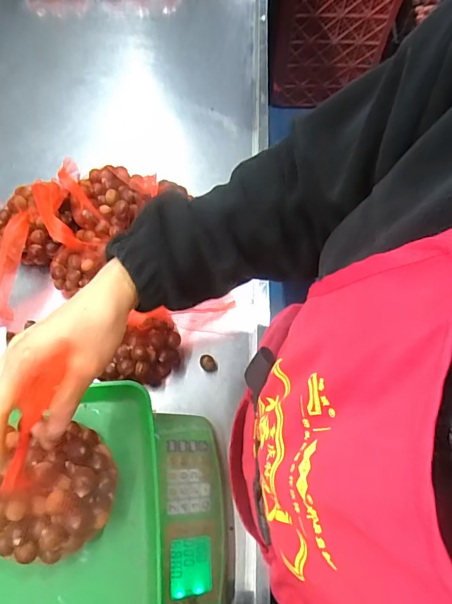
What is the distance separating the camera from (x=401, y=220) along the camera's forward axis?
8.52 inches

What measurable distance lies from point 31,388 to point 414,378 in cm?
26.0

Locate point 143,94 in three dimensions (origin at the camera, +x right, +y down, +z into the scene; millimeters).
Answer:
(-161, -398, 827)

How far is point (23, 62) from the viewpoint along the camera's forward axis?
0.79m

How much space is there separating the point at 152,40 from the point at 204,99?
0.20 m

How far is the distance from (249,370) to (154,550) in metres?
0.22

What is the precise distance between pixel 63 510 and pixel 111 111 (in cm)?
70.8

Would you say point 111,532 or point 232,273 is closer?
point 232,273

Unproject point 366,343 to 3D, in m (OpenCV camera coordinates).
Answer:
(0.073, 0.023, 0.219)

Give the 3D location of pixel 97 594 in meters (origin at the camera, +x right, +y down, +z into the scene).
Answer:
(-0.131, 0.296, 0.408)

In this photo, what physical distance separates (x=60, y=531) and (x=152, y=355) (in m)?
0.24

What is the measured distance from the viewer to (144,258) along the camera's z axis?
32.9cm

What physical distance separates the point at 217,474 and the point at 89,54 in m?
0.81

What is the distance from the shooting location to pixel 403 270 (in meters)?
0.20

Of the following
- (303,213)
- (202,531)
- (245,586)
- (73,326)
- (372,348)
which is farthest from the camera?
(245,586)

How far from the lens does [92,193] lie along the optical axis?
25.00 inches

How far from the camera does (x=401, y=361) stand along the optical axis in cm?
19.5

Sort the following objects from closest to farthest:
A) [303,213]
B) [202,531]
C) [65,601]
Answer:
1. [303,213]
2. [65,601]
3. [202,531]

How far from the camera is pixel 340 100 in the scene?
32.5 cm

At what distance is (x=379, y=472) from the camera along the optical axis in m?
0.18

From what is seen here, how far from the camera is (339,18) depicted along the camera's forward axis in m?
1.58

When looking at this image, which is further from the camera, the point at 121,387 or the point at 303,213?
the point at 121,387

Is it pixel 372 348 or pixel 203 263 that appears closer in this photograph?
pixel 372 348
